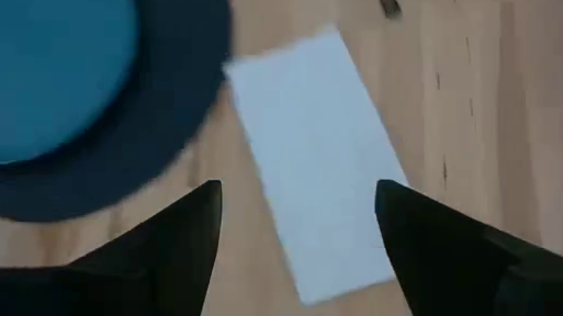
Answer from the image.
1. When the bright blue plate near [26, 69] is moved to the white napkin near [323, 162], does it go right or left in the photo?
right
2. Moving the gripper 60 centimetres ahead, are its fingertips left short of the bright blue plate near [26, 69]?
no
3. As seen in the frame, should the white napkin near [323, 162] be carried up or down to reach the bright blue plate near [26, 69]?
up
